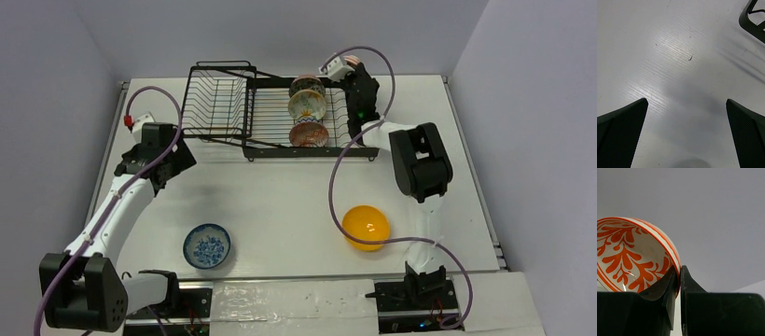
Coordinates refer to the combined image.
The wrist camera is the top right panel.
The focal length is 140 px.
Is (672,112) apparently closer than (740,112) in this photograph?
No

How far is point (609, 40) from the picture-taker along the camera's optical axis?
0.267m

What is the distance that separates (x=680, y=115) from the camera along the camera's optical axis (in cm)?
27.6

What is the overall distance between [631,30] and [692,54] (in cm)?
12.3

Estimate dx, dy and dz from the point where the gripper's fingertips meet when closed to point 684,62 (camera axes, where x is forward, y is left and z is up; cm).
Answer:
(11.8, 0.0, 6.0)

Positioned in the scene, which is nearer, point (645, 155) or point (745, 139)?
point (745, 139)

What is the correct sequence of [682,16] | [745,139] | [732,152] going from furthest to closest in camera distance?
[732,152], [682,16], [745,139]

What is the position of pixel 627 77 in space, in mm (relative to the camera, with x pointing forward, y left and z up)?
(272, 102, 13)

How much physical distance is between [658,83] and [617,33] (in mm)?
122

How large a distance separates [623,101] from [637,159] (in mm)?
125

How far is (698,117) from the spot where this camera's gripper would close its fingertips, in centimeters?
13.8

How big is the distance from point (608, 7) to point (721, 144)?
1.137ft

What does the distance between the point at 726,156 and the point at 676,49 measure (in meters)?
0.244

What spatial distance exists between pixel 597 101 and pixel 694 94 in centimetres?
19.1

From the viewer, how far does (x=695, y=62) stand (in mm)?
266

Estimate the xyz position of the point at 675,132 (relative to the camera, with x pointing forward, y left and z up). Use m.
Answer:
(0.279, 0.011, -0.098)

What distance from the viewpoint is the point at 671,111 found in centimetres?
27.5

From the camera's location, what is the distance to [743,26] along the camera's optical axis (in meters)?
0.142

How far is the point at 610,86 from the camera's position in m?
0.274

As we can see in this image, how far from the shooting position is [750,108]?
0.888 ft

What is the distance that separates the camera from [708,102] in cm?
27.2

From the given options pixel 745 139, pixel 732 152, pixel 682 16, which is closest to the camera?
pixel 745 139

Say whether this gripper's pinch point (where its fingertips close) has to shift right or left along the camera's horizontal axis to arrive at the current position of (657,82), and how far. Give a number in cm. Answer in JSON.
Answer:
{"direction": "left", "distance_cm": 5.1}

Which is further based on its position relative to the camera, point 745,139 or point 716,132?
point 716,132

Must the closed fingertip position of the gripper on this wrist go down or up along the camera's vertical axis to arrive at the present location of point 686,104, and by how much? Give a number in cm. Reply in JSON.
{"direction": "down", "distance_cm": 2.3}

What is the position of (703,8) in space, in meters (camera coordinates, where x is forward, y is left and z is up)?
(0.257, -0.044, 0.144)

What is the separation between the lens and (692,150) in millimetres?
281
